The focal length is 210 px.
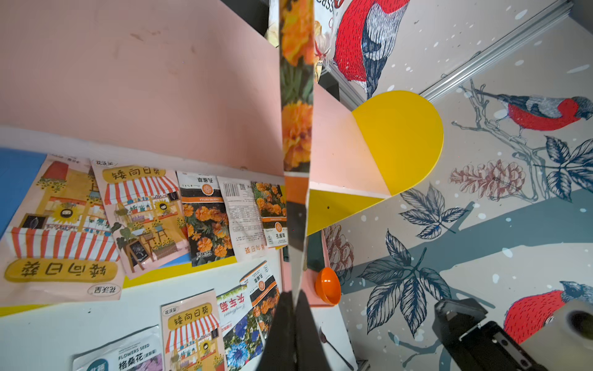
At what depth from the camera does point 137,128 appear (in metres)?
0.10

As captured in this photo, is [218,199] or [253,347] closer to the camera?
[218,199]

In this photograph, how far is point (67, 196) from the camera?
0.26 m

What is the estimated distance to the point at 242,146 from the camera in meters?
0.14

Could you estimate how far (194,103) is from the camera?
5.03 inches

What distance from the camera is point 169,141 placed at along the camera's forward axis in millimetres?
104

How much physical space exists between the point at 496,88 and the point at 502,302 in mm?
586

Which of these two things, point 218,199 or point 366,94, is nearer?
point 218,199

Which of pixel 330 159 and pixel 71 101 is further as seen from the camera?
pixel 330 159

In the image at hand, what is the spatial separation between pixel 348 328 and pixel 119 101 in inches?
39.64

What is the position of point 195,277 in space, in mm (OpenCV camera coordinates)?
(-219, 204, 471)

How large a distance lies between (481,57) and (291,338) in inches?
36.28

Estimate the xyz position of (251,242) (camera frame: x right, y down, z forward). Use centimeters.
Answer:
(-8.6, 12.0, 43.6)

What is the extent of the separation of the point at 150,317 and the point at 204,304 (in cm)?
10.3

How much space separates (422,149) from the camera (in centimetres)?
38.9

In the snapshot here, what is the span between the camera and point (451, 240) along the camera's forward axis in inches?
26.20

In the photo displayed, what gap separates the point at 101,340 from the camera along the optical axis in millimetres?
326
